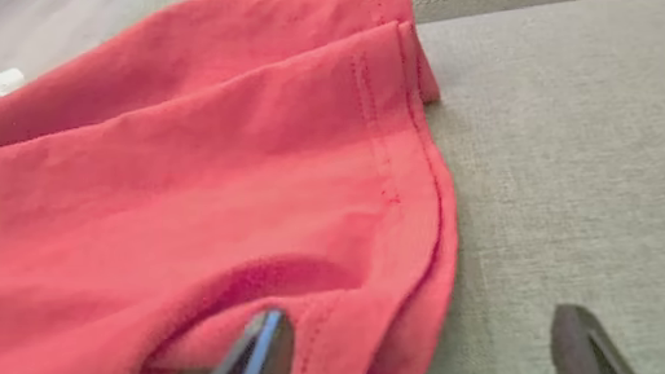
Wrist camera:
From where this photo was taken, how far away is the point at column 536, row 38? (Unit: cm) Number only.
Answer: 29.5
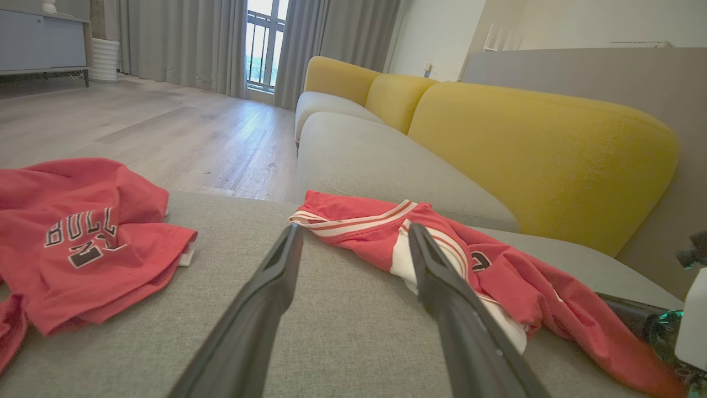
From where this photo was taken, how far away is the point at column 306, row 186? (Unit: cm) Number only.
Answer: 71.2
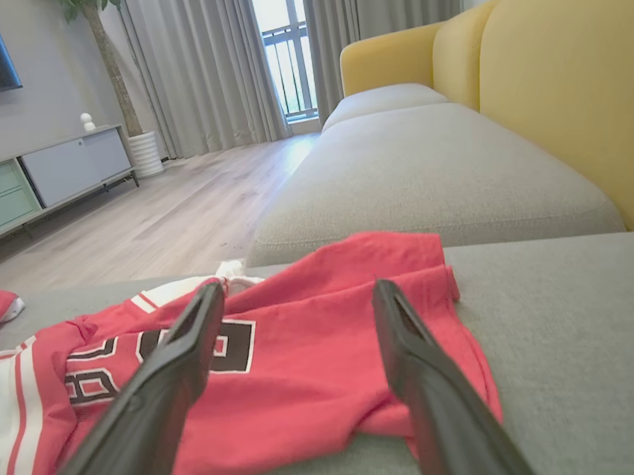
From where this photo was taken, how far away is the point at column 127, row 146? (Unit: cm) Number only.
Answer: 288.8
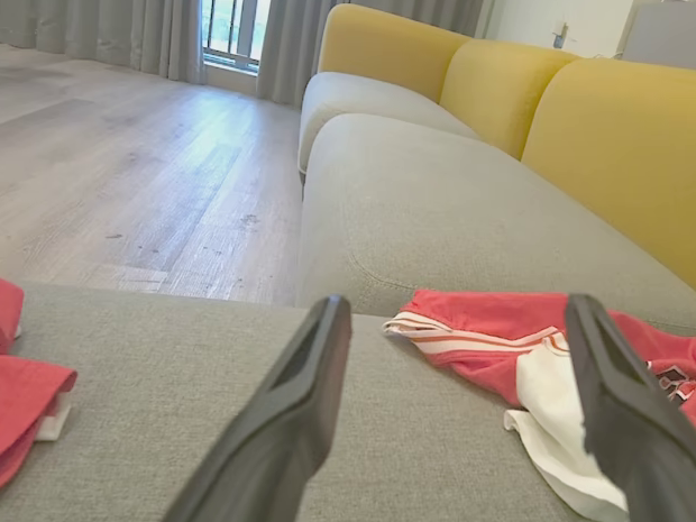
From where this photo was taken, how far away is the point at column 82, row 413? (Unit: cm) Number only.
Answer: 27.7
